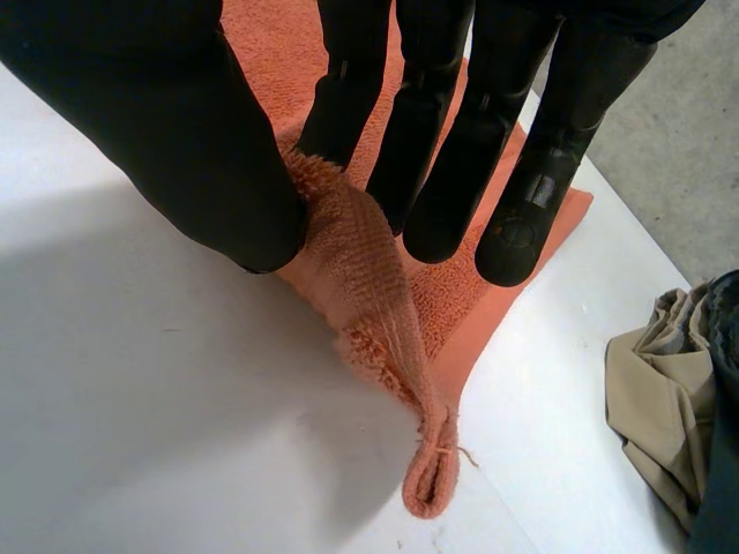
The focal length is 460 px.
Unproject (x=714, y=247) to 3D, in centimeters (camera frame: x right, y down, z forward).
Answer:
(42.6, -3.1, 55.1)

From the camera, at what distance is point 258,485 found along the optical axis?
11.3 centimetres

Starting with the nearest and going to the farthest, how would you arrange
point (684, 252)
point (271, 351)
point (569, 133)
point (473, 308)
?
1. point (569, 133)
2. point (271, 351)
3. point (473, 308)
4. point (684, 252)

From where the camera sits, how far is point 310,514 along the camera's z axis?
0.117m

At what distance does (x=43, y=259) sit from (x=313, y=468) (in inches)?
3.44

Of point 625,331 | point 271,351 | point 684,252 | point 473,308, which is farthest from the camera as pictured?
point 684,252

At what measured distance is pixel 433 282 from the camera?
20.5cm

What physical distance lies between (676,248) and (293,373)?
607 millimetres

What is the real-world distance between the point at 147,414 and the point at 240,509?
0.032 meters

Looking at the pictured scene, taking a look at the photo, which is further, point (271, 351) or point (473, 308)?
point (473, 308)

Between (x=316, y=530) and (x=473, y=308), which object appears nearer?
(x=316, y=530)

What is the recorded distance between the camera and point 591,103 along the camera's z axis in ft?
0.352

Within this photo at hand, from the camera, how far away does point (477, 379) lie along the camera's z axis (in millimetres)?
191

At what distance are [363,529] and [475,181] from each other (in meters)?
0.100

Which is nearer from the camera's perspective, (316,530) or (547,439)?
(316,530)

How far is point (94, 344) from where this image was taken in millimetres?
108

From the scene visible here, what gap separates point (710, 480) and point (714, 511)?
0.012m

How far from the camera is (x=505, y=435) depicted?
0.182m

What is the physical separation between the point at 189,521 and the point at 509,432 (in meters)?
0.130

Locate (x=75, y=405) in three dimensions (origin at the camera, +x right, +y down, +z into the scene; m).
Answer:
(-0.063, 0.029, 0.099)

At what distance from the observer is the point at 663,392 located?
0.792 feet

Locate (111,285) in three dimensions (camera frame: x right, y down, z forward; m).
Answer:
(-0.066, 0.003, 0.117)

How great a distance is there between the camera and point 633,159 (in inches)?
22.51
